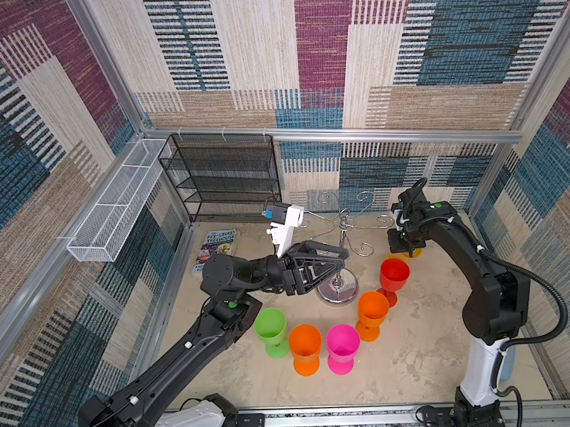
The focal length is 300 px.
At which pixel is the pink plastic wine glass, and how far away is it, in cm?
(342, 344), 79.7 cm
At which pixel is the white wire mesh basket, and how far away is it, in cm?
(97, 238), 71.1 cm
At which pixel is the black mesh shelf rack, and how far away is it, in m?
(234, 177), 1.124 m
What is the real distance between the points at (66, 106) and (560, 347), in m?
1.399
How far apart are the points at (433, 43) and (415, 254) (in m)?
0.584
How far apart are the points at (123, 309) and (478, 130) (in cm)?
125.1
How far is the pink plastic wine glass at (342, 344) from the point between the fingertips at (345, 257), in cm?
39.0
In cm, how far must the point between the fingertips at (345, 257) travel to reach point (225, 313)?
22.8
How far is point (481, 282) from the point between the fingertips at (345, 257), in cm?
24.6
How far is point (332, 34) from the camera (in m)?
0.763
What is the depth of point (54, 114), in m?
0.643
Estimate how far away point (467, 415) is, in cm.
66.7
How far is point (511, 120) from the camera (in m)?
0.964
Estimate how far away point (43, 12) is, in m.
0.622
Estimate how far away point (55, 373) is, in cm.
63.9
